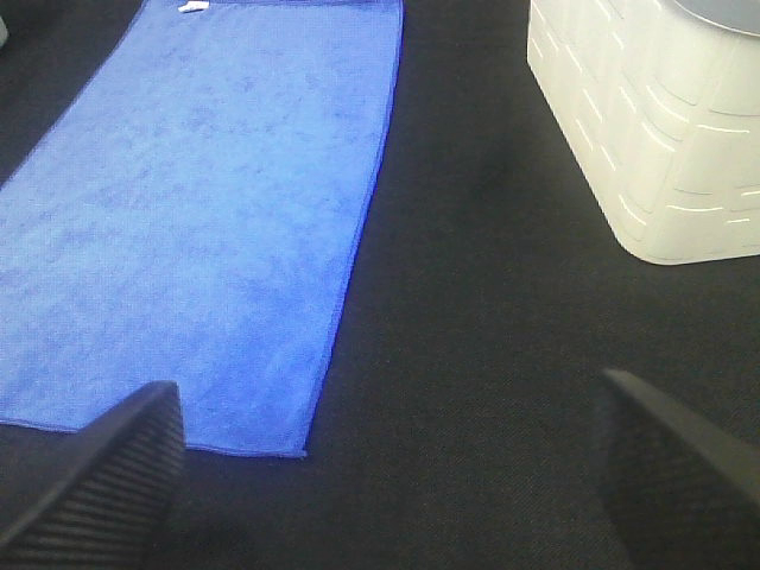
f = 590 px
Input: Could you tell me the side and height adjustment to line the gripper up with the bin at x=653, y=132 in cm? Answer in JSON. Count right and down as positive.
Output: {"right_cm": 18.0, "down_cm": -1.5}
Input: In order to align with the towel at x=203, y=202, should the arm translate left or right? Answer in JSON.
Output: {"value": "left"}
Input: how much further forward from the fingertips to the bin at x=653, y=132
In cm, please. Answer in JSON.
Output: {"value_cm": 28.2}
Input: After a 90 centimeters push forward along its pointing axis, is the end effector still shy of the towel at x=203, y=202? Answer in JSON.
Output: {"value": false}
